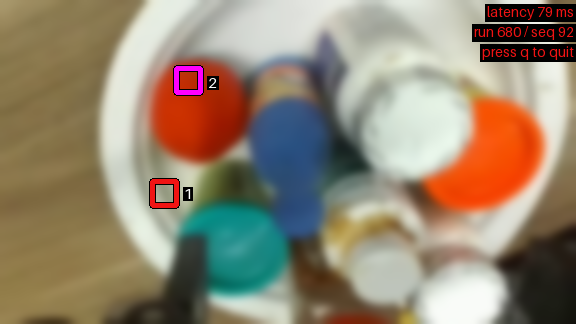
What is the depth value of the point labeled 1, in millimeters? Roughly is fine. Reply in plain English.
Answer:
The point labeled 1 is at a depth of 298 millimeters.
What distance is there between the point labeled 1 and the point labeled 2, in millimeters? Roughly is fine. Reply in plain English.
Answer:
The vector from the point labeled 1 to the point labeled 2 has a length of 78 millimeters.
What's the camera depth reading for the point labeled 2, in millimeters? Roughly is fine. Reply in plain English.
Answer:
The range from the camera to the point labeled 2 is 241 millimeters.
